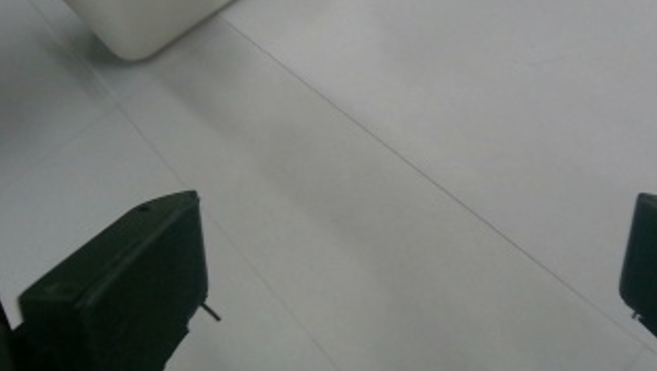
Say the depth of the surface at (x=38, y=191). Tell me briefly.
About 288 millimetres.
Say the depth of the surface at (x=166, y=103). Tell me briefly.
About 300 millimetres.
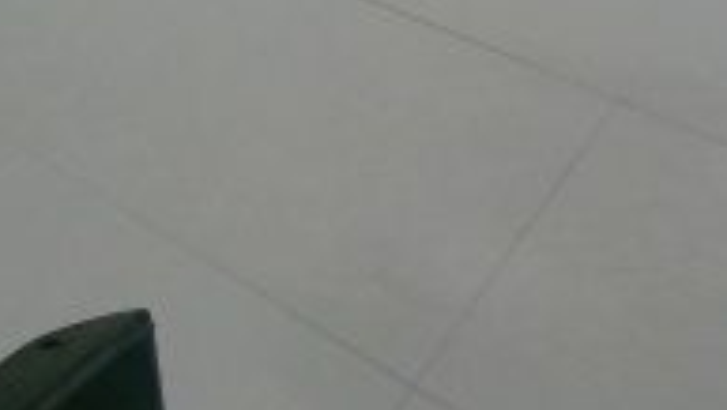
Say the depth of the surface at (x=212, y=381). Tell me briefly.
About 201 millimetres.
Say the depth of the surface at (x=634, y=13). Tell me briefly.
About 227 millimetres.
